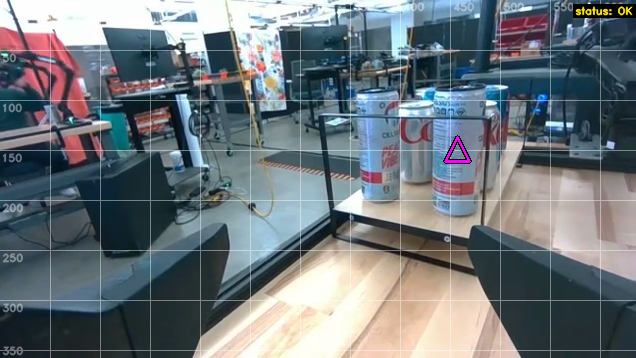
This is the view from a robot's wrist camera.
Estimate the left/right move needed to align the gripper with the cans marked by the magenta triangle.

Best guess: 151 millimetres to the right.

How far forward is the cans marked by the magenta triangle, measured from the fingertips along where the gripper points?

275 millimetres forward.

